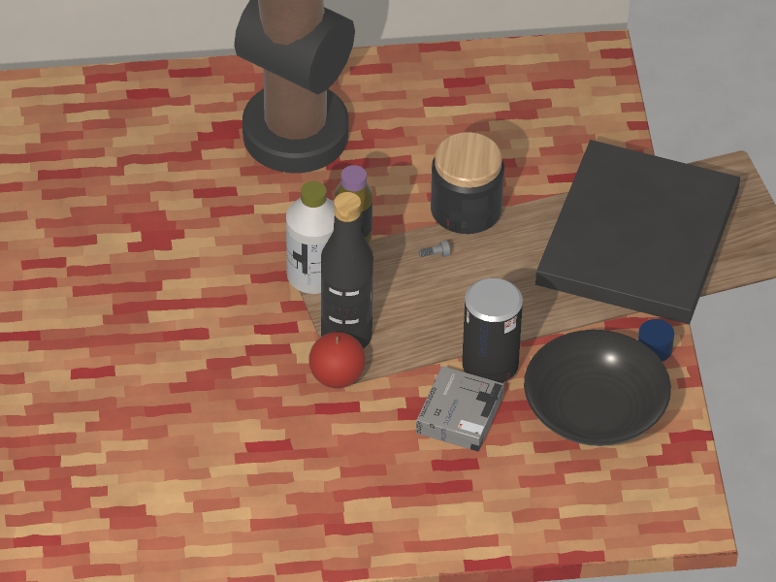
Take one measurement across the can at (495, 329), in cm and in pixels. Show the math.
True span ≈ 6.4 cm
Opposite edges: (464, 328), (520, 331)
Apparent span = sqrt((520 - 464)^2 + (331 - 328)^2) = 56 px
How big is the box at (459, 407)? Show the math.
True span ≈ 8.0 cm
Opposite edges: (427, 398), (493, 418)
Apparent span = sqrt((493 - 427)^2 + (418 - 398)^2) = 69 px
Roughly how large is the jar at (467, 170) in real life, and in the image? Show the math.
True span ≈ 12.1 cm
Opposite edges: (465, 233), (469, 132)
Apparent span = sqrt((469 - 465)^2 + (233 - 132)^2) = 101 px
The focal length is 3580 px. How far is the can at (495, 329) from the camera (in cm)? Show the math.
Distance = focal length * true span / apparent span = 3580 * 6.4 / 56 = 409.1 cm
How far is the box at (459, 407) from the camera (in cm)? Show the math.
Distance = focal length * true span / apparent span = 3580 * 8.0 / 69 = 415.1 cm
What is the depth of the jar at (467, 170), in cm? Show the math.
Distance = focal length * true span / apparent span = 3580 * 12.1 / 101 = 428.9 cm
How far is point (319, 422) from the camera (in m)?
4.12
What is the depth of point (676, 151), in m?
5.31
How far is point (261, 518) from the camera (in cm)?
402.7
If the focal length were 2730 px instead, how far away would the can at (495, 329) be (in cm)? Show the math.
Distance = focal length * true span / apparent span = 2730 * 6.4 / 56 = 312.0 cm
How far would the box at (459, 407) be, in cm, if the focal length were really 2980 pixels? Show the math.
Distance = focal length * true span / apparent span = 2980 * 8.0 / 69 = 345.5 cm
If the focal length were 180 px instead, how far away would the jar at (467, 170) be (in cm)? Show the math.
Distance = focal length * true span / apparent span = 180 * 12.1 / 101 = 21.6 cm
